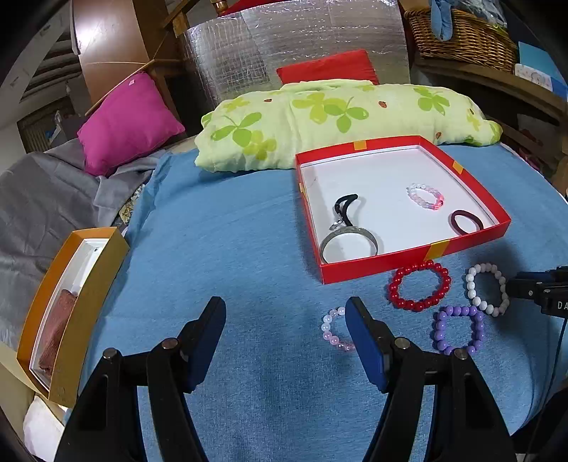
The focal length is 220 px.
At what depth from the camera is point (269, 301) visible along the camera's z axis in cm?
21.4

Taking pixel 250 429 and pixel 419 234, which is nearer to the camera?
pixel 250 429

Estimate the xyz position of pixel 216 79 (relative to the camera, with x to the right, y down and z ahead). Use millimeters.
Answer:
(-307, -752, 753)

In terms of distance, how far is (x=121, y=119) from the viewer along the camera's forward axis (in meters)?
0.48

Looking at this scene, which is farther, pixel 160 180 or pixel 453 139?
pixel 160 180

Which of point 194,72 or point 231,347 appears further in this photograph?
point 194,72

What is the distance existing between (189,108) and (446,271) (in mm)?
1085

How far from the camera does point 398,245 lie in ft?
0.71

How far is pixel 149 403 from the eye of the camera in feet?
0.51

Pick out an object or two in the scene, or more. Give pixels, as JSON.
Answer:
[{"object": "black hair tie", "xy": [344, 204]}, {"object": "silver bangle", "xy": [350, 242]}]

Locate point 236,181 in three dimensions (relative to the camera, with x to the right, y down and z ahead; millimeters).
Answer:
(-97, -128, 430)

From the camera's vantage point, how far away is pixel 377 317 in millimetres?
174

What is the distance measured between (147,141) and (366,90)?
65.7cm

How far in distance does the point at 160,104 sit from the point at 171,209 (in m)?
0.46

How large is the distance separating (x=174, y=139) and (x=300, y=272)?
722 mm

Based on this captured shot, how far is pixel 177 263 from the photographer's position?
0.29 m

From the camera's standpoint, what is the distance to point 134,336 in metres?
0.22

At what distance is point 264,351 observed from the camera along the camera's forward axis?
178 millimetres
